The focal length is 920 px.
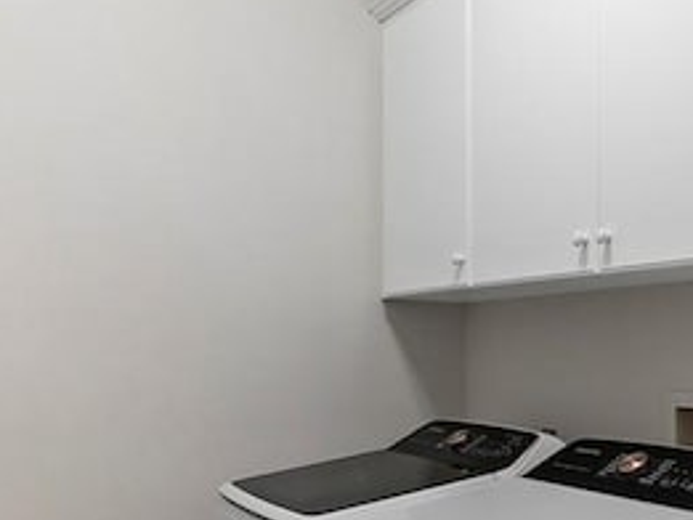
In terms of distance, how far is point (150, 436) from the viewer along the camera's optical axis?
7.67 feet

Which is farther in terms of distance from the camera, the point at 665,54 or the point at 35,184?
the point at 35,184

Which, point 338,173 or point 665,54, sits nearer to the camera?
point 665,54

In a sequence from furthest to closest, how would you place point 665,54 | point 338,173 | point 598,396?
point 338,173 → point 598,396 → point 665,54

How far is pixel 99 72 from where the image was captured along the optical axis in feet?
7.81

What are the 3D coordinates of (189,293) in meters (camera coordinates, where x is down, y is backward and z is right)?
(0.09, -2.41, -0.37)

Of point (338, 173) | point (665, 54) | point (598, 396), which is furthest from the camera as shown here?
point (338, 173)

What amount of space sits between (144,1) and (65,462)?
111 cm

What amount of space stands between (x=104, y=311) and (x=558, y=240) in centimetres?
110

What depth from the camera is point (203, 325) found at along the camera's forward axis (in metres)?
2.41

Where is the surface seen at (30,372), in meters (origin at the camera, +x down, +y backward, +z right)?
(0.26, -2.25, -0.69)

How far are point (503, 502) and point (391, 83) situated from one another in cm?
132

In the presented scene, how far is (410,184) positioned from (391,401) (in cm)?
62

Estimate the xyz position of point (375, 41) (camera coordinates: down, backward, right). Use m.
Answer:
(-0.61, -2.70, 0.10)

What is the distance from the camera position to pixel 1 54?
7.55ft

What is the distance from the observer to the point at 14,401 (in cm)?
223

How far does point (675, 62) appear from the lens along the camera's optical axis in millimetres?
1555

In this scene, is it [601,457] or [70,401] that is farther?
[70,401]

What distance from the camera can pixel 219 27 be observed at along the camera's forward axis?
8.22 ft

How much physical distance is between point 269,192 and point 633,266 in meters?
1.16

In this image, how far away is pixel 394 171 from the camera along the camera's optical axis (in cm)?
257

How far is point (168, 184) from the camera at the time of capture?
242cm

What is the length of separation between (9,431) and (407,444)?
2.93ft
